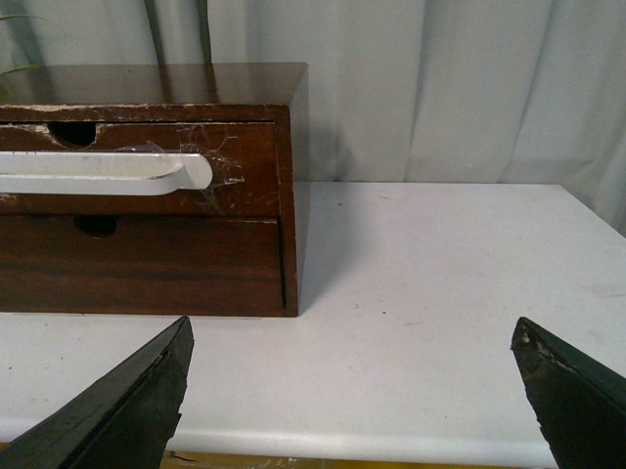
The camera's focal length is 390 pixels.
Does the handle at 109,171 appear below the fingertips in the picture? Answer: No.
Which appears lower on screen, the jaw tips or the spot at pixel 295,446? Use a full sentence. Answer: The spot at pixel 295,446 is lower in the picture.
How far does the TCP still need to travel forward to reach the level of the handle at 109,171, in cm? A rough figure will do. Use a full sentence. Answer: The handle at 109,171 lies ahead of the gripper tips, along the gripper axis, by 21 cm.
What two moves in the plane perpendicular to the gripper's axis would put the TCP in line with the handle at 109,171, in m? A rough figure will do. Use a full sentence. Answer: To center the handle at 109,171 on the tool axis, the gripper moves 0.17 m to the left and 0.04 m down.
